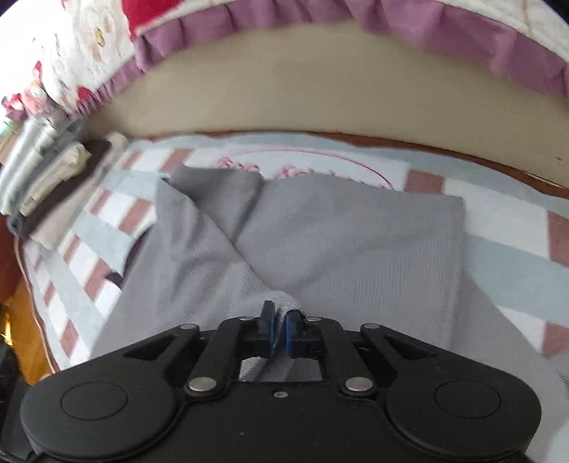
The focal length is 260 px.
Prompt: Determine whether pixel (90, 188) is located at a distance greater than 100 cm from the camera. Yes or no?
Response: No.

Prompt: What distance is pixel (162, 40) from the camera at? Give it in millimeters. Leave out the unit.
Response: 230

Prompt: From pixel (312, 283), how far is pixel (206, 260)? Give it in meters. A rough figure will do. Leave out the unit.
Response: 0.10

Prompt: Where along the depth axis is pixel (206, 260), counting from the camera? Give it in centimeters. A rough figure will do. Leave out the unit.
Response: 23

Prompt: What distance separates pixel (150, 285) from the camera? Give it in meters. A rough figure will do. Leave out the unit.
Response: 0.25

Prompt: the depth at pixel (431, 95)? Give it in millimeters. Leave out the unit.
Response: 198

